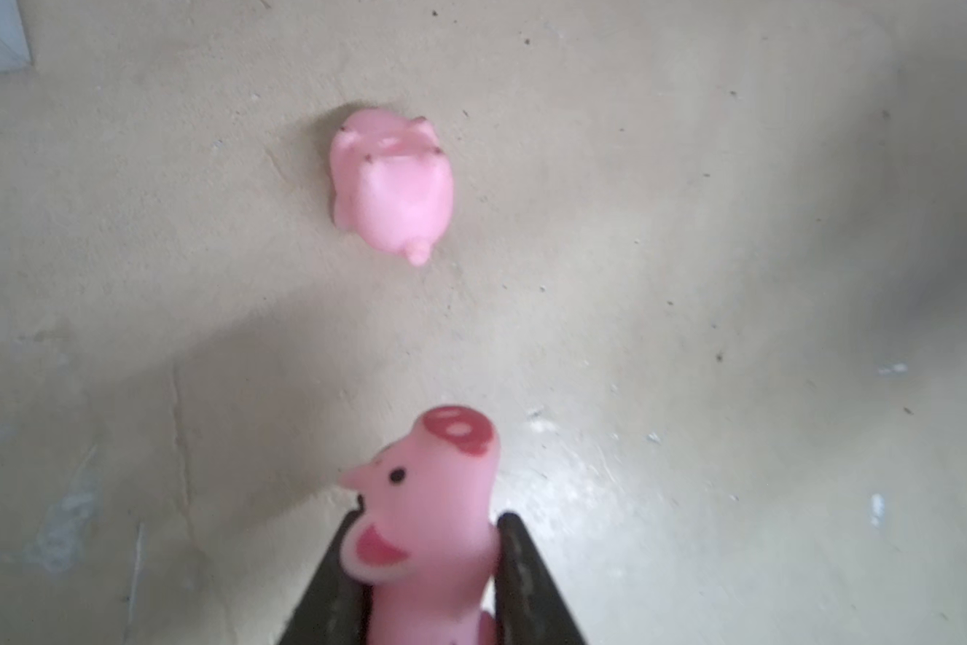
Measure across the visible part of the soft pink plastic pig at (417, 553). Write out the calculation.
True size ≈ 2.6 cm
Endpoints: (339, 553), (498, 553)
Apparent size = 498 - 339 = 159 px
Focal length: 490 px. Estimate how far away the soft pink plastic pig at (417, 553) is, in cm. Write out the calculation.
Depth = focal length × true size / apparent size = 490 × 2.6 / 159 = 8.0 cm
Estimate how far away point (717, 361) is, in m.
0.176
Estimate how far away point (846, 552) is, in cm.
17.7
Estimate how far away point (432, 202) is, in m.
0.124
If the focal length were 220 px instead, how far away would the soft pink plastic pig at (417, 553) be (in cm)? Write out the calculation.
Depth = focal length × true size / apparent size = 220 × 2.6 / 159 = 3.6 cm
